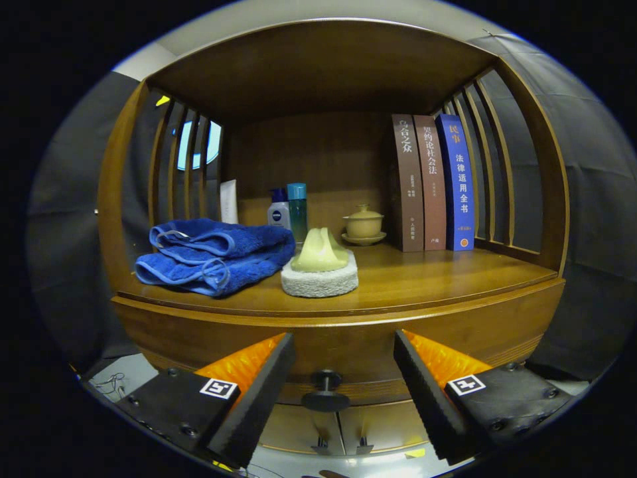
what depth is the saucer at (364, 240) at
39.6cm
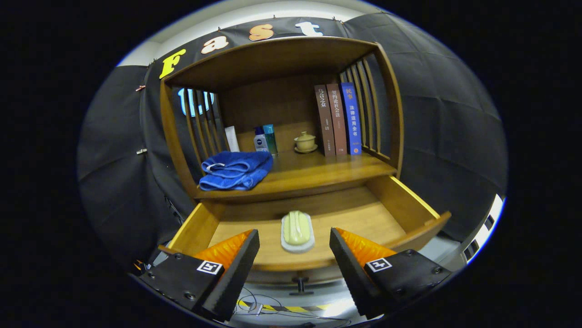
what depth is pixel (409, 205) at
24.0cm
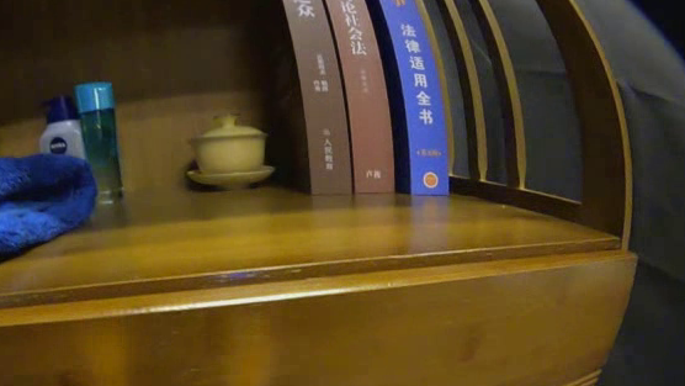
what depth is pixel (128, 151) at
41.9cm
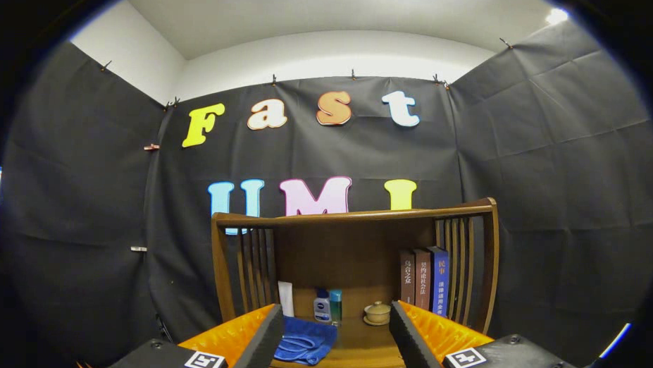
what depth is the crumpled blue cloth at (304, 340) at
40.3cm
